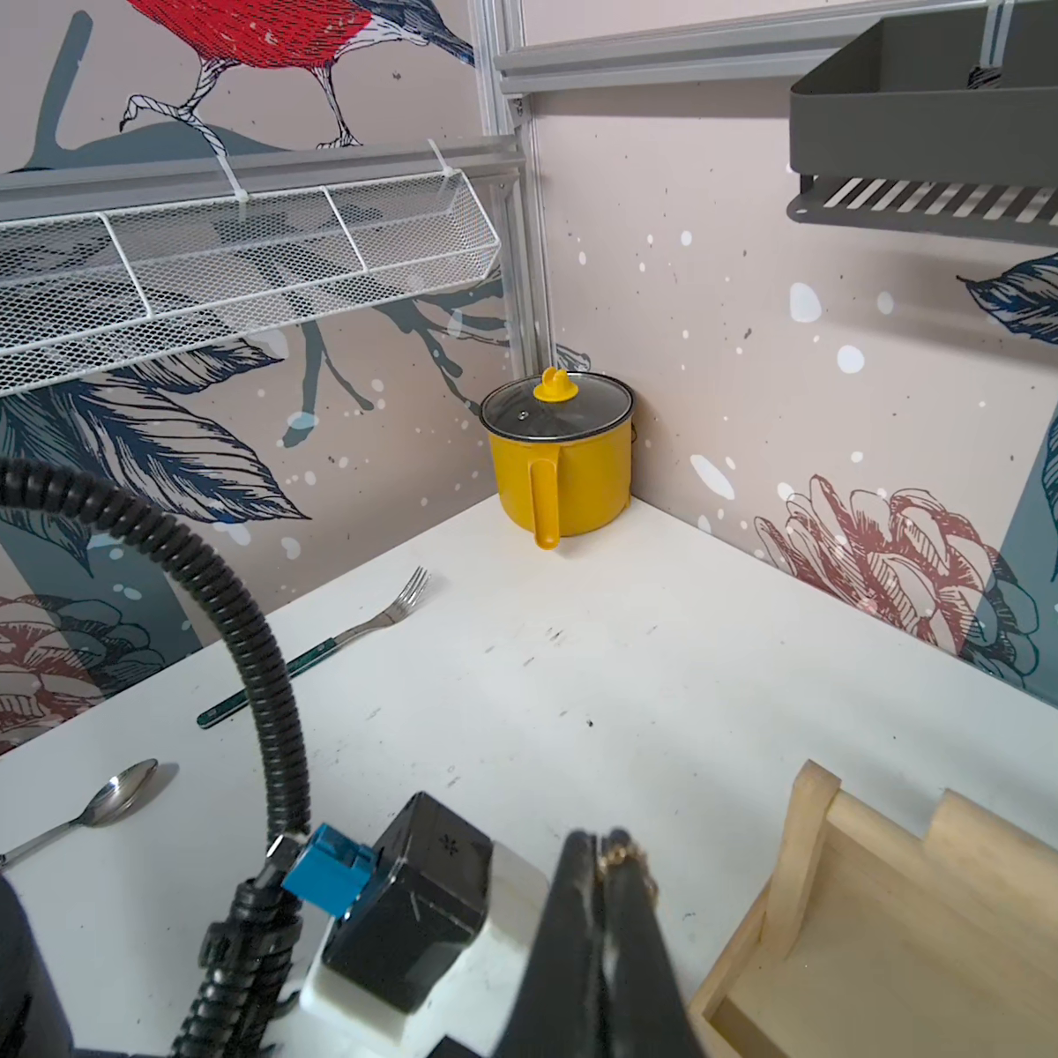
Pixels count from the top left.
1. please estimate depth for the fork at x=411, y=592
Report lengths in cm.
58.9 centimeters.
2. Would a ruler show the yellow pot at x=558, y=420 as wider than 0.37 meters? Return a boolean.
False
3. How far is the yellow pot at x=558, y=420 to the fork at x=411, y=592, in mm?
219 millimeters.
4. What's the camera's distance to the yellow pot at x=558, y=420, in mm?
611 millimeters.
